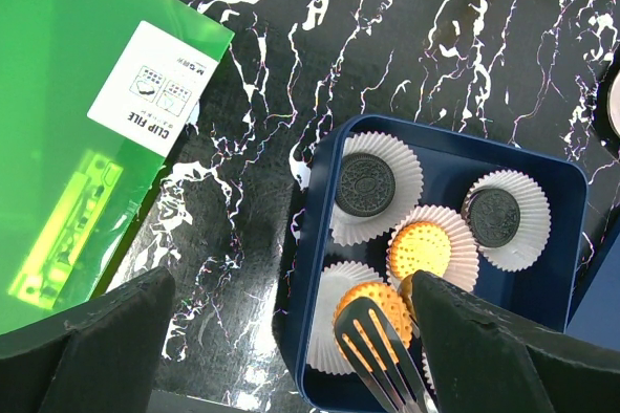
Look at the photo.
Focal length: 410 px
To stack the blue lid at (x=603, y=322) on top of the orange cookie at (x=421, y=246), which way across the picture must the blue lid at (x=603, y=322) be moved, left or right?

Left.

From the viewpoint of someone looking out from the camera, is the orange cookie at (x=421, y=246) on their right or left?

Right.

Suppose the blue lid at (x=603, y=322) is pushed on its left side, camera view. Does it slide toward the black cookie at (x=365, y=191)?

No.

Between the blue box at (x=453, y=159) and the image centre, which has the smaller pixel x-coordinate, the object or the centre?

The centre.

